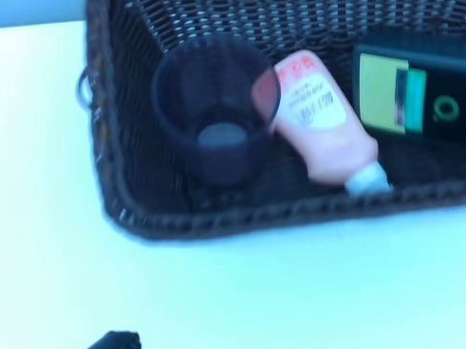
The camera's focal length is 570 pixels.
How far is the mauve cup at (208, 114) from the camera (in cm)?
36.8
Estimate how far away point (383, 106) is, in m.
0.392
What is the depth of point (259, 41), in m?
0.430
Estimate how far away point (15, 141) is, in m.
0.399
